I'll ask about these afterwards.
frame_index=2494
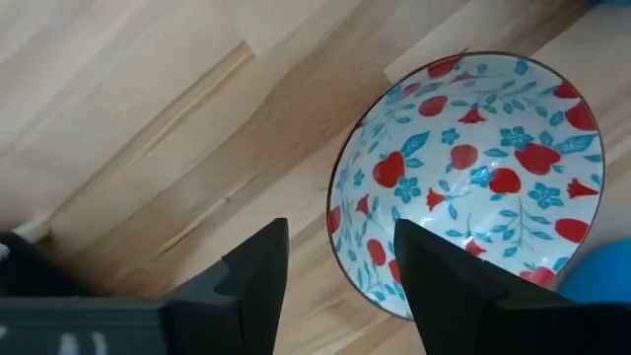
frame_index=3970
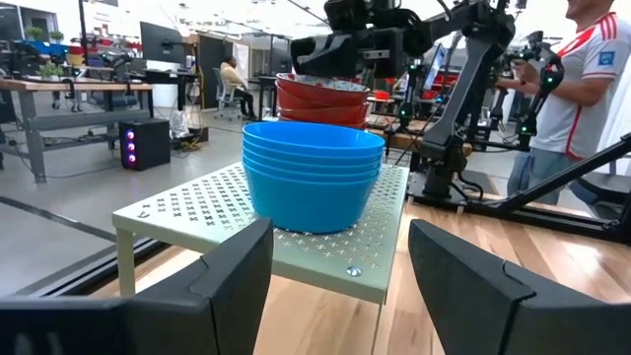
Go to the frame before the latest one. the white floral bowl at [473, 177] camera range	176 mm
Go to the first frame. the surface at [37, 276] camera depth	163 mm
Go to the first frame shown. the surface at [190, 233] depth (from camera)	177 mm
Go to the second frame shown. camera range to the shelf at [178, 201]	286 mm
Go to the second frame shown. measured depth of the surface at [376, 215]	308 mm
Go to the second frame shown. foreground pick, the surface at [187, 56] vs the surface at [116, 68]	The surface at [116, 68]
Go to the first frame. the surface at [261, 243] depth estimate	84 mm
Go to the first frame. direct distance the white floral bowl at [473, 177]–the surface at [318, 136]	88 mm
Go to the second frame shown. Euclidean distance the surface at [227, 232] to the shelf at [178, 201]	74 mm
